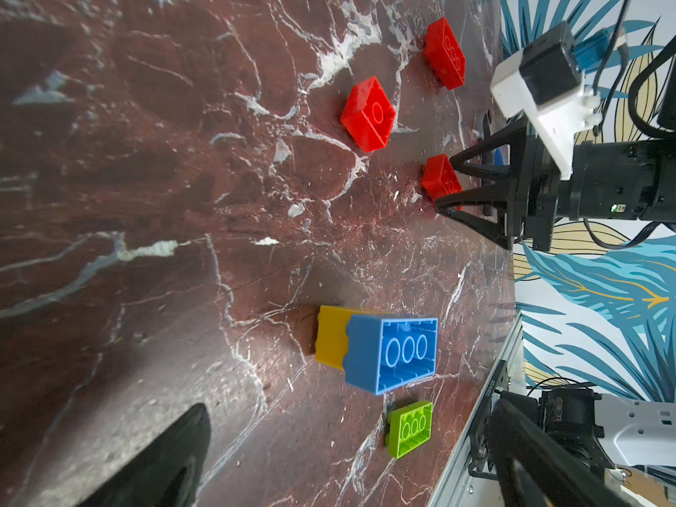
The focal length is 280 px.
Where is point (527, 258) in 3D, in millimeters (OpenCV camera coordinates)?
(458, 11, 668)

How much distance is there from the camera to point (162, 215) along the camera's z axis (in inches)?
4.77

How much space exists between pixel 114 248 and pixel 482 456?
19.89 inches

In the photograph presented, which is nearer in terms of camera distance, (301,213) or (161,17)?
(161,17)

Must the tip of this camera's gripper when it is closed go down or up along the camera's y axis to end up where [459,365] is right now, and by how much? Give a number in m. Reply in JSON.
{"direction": "down", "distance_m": 0.091}

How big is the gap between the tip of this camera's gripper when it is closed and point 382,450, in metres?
0.181

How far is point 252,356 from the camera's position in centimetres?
15.1

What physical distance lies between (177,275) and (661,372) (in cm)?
86.6

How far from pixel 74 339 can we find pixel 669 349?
0.874 metres

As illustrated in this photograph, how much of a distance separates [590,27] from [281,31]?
0.683 metres

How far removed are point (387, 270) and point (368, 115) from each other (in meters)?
0.118

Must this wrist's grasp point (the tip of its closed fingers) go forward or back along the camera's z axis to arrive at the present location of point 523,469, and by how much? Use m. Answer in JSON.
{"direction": "back", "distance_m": 0.019}

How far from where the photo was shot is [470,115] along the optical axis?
420 mm

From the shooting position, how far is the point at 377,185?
9.34 inches

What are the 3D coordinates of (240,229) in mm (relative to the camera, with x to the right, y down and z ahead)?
(-49, -12, 146)

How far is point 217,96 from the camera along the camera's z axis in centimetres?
13.8

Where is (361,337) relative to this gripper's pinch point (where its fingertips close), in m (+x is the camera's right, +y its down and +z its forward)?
(0.008, -0.012, 0.041)

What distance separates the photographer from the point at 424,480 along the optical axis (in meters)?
0.300

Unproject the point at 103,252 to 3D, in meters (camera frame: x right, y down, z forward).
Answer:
(-0.085, 0.000, 0.107)

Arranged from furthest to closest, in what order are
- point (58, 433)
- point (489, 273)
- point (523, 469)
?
point (489, 273), point (58, 433), point (523, 469)

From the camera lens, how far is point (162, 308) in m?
0.121

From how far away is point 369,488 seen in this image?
0.226 meters

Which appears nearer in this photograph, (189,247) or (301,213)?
(189,247)

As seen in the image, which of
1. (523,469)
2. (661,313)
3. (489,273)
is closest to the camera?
(523,469)

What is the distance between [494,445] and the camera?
9.0 centimetres

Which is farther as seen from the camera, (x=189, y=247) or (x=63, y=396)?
(x=189, y=247)

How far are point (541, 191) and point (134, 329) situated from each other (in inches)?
10.80
